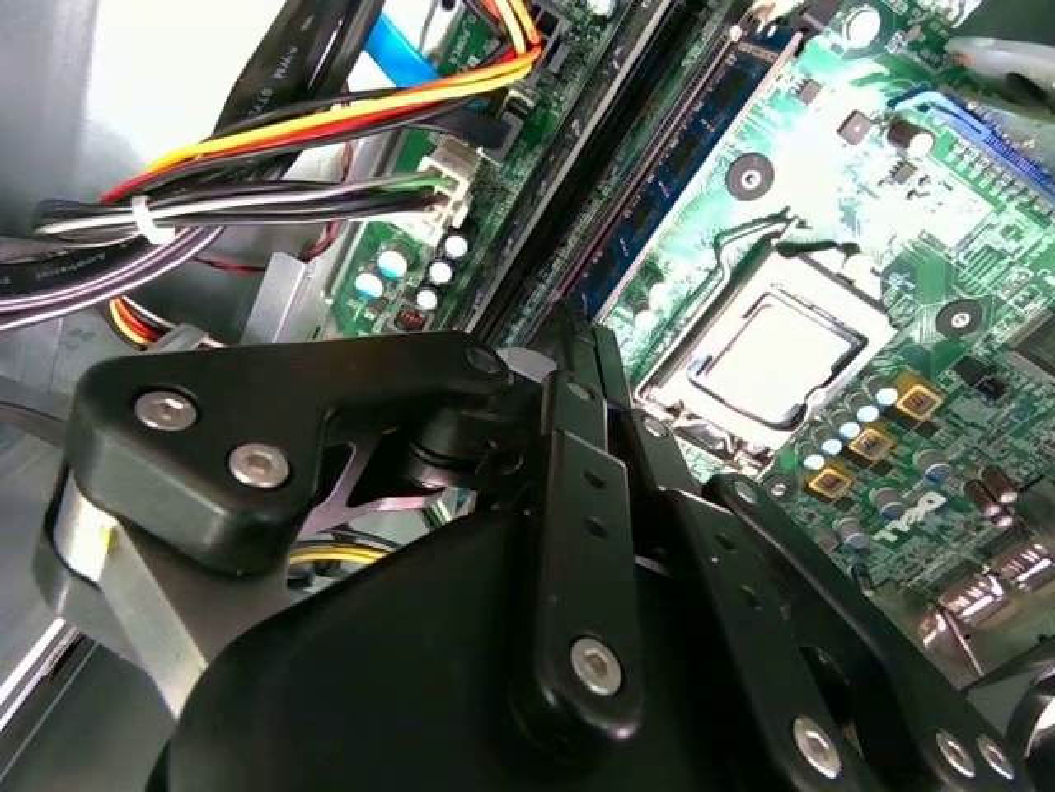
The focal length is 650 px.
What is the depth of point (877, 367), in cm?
19.2
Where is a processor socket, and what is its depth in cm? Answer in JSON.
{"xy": [797, 322], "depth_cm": 18.2}
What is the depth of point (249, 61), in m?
0.108
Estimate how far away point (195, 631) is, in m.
0.064
